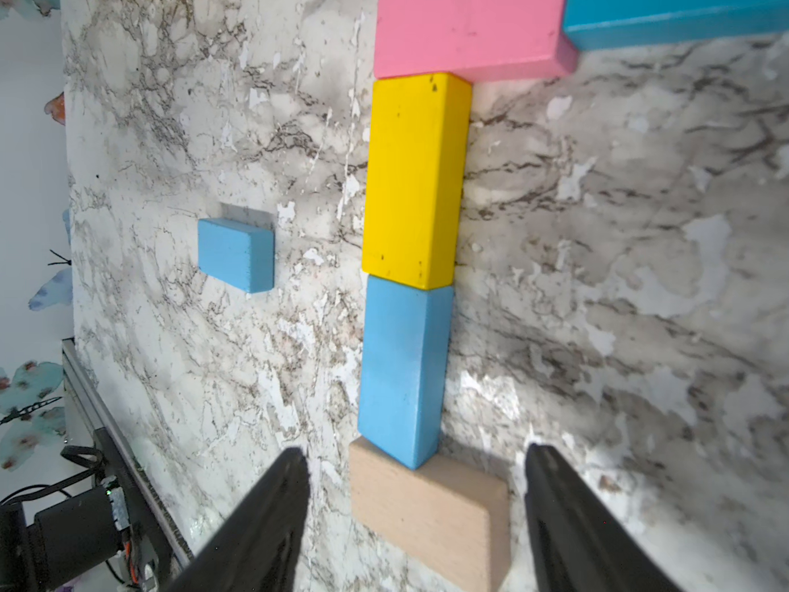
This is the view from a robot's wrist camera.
Suppose the image is a map with north at the bottom. Is the pink block at (471, 12) north of the yellow block at (422, 105)? No
First claim: the teal rectangular block at (236, 247) is closer to the camera than the light blue block at (407, 321). Second claim: the light blue block at (407, 321) is closer to the camera than the teal rectangular block at (236, 247). Which should be rejected, the second claim or the first claim? The first claim
Turn the image a quarter turn counterclockwise. Which of the pink block at (471, 12) or the light blue block at (407, 321) would then be further right? The light blue block
